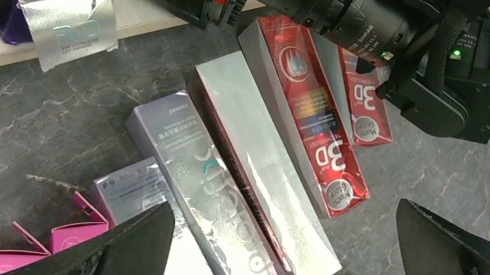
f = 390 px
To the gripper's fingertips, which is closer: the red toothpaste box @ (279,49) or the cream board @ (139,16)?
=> cream board
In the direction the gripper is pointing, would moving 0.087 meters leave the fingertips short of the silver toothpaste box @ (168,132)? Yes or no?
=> Yes.
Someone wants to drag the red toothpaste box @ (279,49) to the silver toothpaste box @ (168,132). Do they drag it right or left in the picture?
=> left
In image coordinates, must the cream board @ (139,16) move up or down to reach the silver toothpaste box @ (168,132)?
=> down
